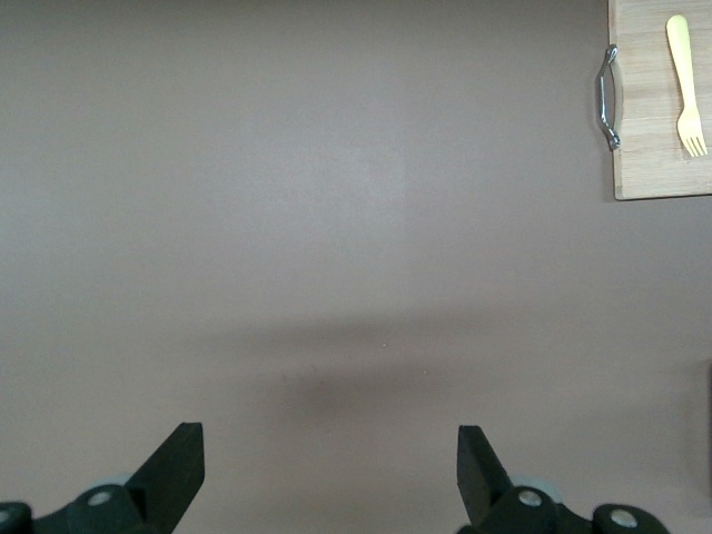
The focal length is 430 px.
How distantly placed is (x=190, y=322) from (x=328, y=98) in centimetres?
31.4

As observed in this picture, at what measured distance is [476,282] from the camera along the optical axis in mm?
520

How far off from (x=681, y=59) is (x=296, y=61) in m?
0.448

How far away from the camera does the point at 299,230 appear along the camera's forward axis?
515 millimetres

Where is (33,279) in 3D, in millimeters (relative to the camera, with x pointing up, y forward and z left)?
(-10, 516, 393)

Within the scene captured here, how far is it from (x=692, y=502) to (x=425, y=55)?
642 mm

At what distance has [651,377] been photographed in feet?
1.735

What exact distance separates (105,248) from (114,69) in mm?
211

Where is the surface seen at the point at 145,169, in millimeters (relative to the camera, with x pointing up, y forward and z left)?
(121, 509, 255)

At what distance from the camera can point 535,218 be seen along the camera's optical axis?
0.516m

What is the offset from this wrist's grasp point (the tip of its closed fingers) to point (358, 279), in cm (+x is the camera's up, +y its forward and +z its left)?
(5.3, 35.4, -0.9)

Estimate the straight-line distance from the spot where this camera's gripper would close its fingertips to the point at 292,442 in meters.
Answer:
0.401

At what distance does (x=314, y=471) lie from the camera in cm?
53.2

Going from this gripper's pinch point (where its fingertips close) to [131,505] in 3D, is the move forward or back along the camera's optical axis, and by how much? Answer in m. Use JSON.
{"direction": "back", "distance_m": 0.062}

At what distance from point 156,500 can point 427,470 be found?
476 mm

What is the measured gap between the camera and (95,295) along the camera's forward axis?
1.698 ft

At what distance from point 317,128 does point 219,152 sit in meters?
0.119

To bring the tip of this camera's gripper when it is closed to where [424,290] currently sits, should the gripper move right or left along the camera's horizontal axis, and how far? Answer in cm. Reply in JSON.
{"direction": "right", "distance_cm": 8.8}

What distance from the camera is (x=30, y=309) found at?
1.699 feet

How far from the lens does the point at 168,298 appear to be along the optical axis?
518 mm

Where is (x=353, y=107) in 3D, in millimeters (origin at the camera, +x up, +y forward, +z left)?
(194, 506, 7)

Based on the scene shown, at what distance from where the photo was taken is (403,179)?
0.512 meters
